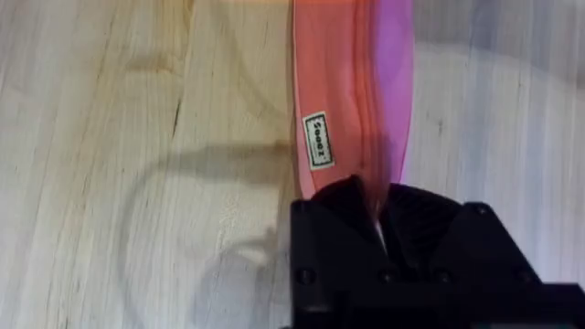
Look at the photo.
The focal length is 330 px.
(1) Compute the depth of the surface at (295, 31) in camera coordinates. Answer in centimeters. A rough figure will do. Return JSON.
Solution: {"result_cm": 23}
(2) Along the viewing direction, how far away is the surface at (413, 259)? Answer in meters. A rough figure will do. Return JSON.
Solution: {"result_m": 0.12}
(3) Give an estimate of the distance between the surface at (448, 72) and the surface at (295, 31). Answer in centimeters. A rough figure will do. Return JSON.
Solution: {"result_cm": 13}
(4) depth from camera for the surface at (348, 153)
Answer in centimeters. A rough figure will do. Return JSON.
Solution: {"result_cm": 20}
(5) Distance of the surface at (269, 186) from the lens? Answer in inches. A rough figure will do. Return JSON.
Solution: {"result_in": 10}
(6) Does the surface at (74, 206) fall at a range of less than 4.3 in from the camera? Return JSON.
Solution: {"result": false}
